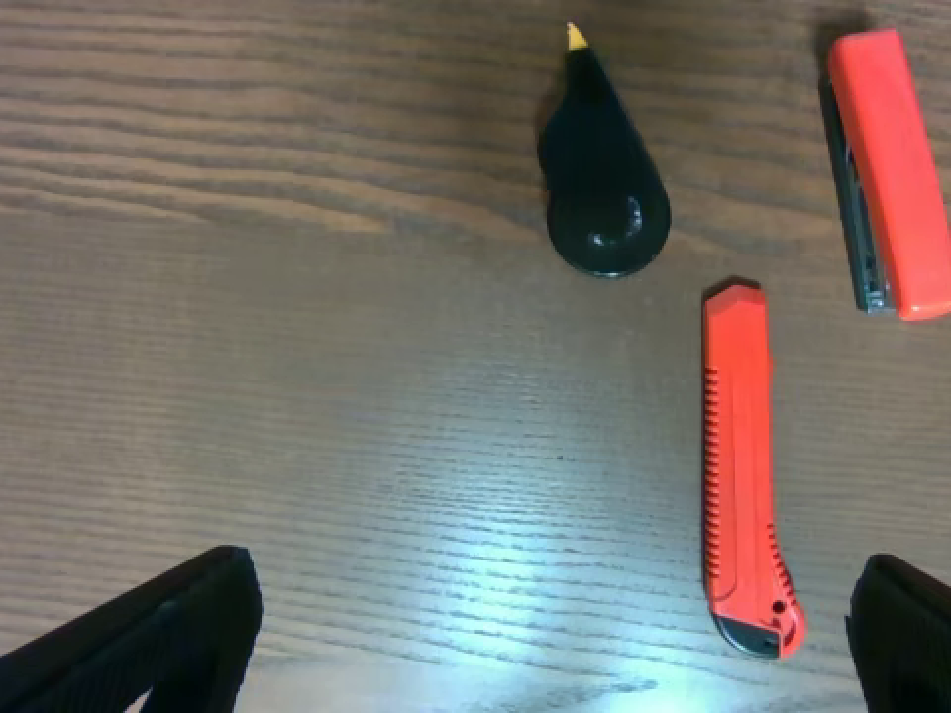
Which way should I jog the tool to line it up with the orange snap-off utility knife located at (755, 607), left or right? Right, no doubt.
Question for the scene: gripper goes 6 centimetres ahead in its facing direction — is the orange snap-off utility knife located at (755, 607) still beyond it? yes
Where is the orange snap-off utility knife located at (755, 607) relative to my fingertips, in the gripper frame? Move the gripper 8.1 centimetres to the right, 12.8 centimetres down and 11.3 centimetres forward.
